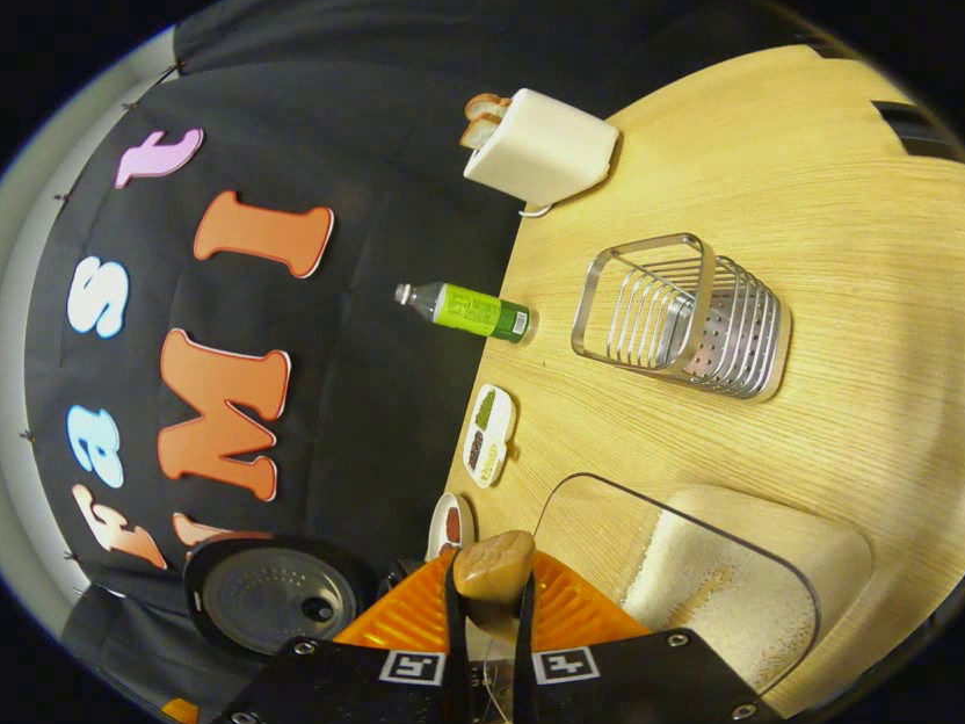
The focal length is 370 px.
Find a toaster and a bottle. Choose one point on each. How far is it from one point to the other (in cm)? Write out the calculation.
Toaster: pixel (542, 149), depth ≈ 34.7 cm
Bottle: pixel (468, 310), depth ≈ 48.6 cm
Gap in the image plane ≈ 21.7 cm
Depth gap = 48.6 − 34.7 = 13.9 cm
Distance = √(gap in the image plane² + depth gap²) = √(21.7² + 13.9²) = 25.8 cm
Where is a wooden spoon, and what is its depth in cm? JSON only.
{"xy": [493, 569], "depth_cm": 10.4}
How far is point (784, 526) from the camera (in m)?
0.14
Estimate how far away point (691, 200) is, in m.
0.26
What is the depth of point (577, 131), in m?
0.34
